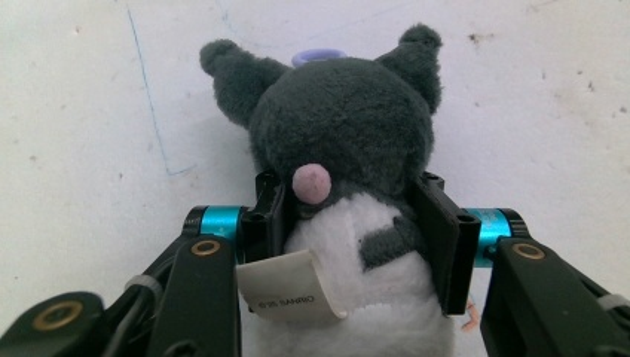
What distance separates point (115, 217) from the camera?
138 millimetres

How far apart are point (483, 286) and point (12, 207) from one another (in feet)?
0.635

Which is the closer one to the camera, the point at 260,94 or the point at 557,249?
the point at 260,94

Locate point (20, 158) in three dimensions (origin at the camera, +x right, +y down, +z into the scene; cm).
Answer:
(-14.3, -1.0, 15.5)

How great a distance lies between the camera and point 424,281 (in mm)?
79

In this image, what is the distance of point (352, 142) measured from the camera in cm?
8.1

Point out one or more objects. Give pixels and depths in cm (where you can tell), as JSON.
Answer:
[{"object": "dark grey plush toy", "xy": [349, 127], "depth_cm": 8.1}, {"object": "small lilac ring", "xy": [320, 57]}]

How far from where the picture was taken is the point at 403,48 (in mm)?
107

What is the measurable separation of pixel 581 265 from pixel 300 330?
10.9 centimetres

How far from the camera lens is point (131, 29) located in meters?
0.190

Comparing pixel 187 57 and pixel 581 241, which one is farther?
pixel 187 57

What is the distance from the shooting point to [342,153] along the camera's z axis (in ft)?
0.268

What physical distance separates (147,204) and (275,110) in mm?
89

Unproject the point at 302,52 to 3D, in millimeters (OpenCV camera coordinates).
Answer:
(-7, -65, 165)

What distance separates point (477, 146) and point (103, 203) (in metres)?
0.167

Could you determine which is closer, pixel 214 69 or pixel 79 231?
pixel 214 69

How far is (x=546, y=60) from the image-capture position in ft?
0.521

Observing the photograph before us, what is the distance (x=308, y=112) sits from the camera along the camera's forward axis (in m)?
0.082
